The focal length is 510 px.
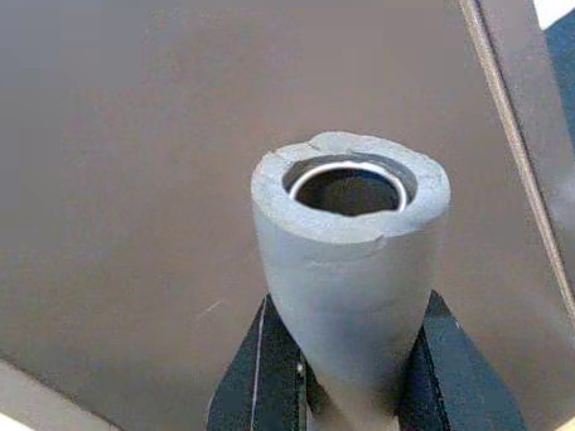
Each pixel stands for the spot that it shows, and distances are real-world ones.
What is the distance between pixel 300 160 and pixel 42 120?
0.33 m

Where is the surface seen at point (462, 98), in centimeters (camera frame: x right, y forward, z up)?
(15.6, 44.7, 10.4)

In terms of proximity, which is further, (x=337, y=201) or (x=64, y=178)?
(x=64, y=178)

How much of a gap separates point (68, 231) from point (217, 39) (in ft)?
0.61

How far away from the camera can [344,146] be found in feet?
0.26

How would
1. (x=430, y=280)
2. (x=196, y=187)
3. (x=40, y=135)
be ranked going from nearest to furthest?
(x=430, y=280) < (x=40, y=135) < (x=196, y=187)

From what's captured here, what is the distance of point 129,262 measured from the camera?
0.42 m

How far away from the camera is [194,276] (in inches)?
17.63

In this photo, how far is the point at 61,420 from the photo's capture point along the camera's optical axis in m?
0.46

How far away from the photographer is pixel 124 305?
44.3 centimetres

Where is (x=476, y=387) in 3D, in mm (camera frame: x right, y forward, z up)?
(26, 69, -24)

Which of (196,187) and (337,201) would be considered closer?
(337,201)

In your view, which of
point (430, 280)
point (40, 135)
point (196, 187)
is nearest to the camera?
point (430, 280)

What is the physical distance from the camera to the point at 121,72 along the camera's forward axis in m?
0.35

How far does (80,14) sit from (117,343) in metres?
0.28

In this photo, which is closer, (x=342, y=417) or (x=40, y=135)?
(x=342, y=417)

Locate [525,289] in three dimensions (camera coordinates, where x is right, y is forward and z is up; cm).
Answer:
(28.7, 60.1, -8.9)

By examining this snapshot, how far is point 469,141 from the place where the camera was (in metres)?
0.47

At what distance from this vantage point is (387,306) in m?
0.07

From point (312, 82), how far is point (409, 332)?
1.132 feet

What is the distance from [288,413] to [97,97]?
13.10 inches

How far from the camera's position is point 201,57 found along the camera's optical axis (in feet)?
1.18

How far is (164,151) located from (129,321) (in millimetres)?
165
